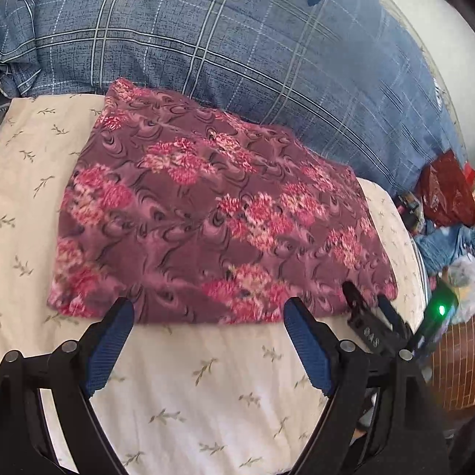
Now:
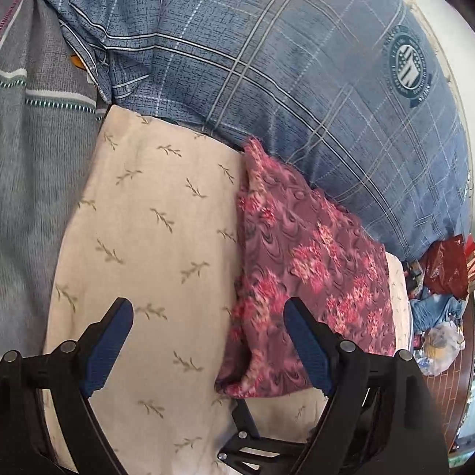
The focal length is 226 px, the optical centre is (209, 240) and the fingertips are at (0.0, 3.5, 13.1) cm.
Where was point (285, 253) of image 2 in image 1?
[134, 150]
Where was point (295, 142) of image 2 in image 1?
[179, 73]
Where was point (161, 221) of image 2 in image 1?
[27, 157]
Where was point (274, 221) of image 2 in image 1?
[118, 125]
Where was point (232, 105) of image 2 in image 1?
[106, 64]
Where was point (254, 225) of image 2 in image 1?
[95, 133]
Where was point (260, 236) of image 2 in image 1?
[100, 140]
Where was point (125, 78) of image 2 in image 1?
[24, 78]
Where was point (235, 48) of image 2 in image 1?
[92, 21]
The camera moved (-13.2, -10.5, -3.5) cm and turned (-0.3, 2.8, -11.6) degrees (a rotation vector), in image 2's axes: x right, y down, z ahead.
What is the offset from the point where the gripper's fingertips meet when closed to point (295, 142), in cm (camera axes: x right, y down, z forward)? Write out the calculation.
Same point in image 1: (179, 73)
Lens distortion: too large to triangulate
Depth: about 28.8 cm
Right of the camera: about 12.4 cm
Down from the camera: about -14.1 cm
From the fingertips = (right, down, depth) - fingertips = (12.4, -14.1, 28.8) - (0.0, 3.5, 13.1) = (12.4, -17.6, 15.7) cm
Between the fingers? no
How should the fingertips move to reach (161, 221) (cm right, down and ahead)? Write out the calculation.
Same point in image 1: (27, 157)
Lens distortion: too large to triangulate
Depth: about 18.5 cm
Right of the camera = (x - centre x) * depth / focal length = (161 - 209) * 18.5 / 226 = -3.9 cm
Down from the camera = (y - centre y) * depth / focal length = (221 - 240) * 18.5 / 226 = -1.6 cm
From the fingertips = (right, down, depth) - fingertips = (-3.9, -1.6, 18.5) - (0.0, 3.5, 13.1) = (-3.9, -5.1, 5.4) cm
Between the fingers? no
